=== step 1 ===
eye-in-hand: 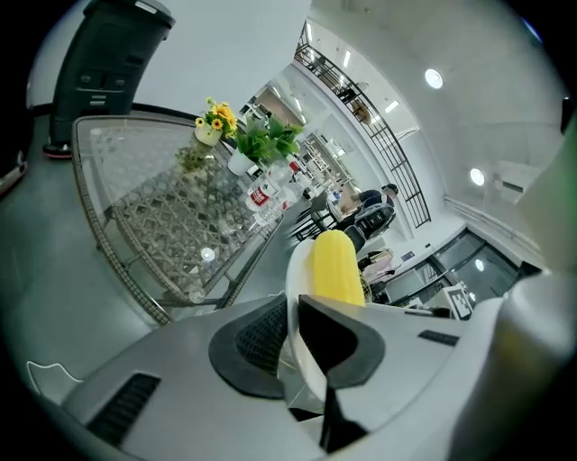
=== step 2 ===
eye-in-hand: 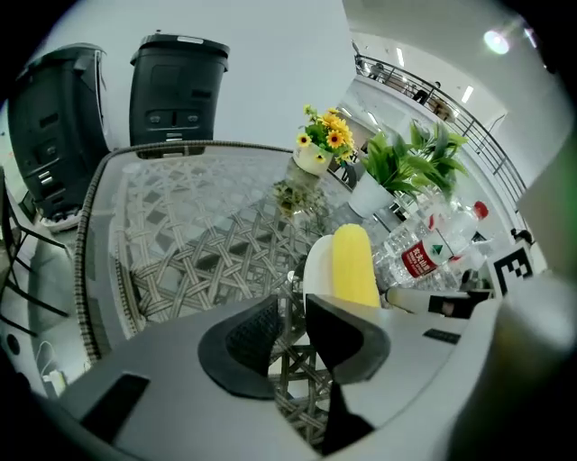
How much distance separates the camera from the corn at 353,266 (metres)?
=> 0.13 m.
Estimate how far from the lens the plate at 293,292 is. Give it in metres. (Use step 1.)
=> 0.11 m.
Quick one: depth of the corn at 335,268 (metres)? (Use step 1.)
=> 0.13 m.
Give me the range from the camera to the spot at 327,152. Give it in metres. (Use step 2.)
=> 0.33 m.
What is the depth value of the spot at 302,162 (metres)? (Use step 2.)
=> 0.36 m.
